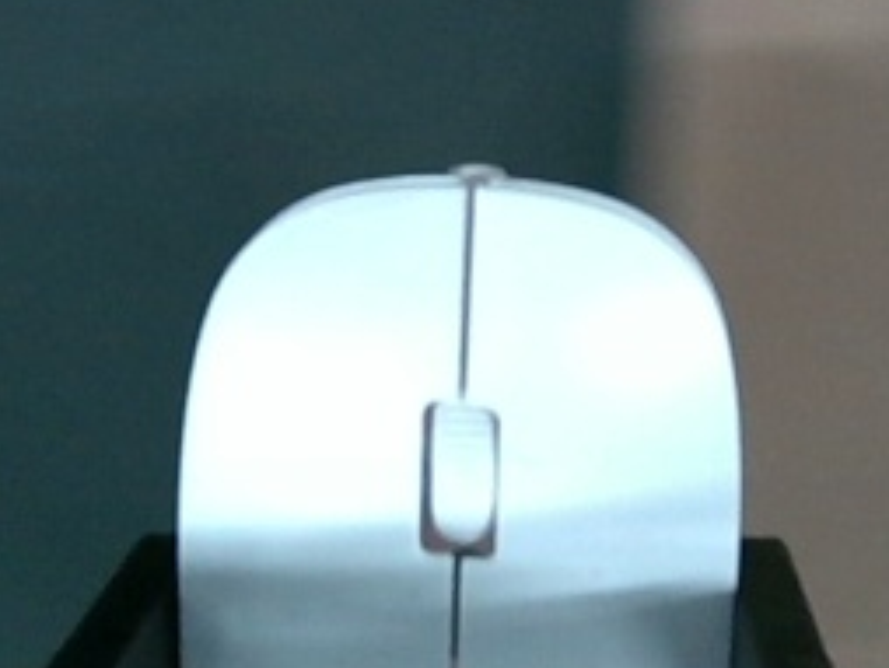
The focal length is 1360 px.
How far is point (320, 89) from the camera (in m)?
0.234
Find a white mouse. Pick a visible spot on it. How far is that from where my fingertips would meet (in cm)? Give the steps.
Where the fingertips would meet: pixel (458, 646), depth ~ 16.4 cm
White mouse: pixel (467, 424), depth ~ 13.0 cm
Forward = object depth - fingertip depth = 13.0 - 16.4 = -3.4 cm
Right of the fingertips ~ 0.3 cm
Down from the fingertips ~ -3.4 cm
Distance = sqrt(forward**2 + right**2 + down**2) = sqrt((-3.4)**2 + 0.3**2 + (-3.4)**2) = 4.8 cm
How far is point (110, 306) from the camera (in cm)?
24.5
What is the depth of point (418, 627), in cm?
13.4
